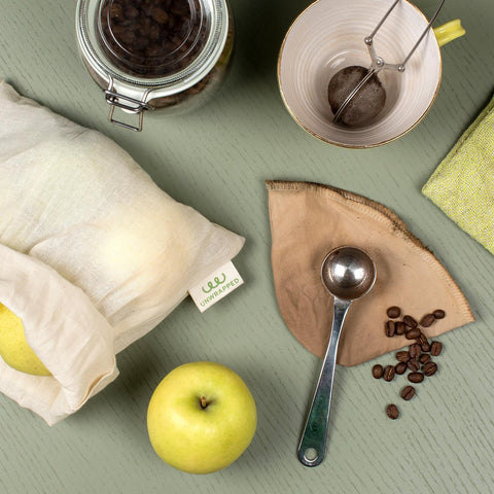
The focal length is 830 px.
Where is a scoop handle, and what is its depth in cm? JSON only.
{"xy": [323, 397], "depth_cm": 57.5}
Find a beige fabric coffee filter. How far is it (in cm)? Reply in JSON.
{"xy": [388, 250], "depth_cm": 58.3}
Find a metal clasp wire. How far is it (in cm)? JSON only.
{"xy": [125, 106], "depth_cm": 51.3}
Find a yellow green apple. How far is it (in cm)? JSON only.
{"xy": [201, 417], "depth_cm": 53.1}
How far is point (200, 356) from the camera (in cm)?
58.8
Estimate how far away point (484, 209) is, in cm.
57.3
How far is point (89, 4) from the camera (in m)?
0.511
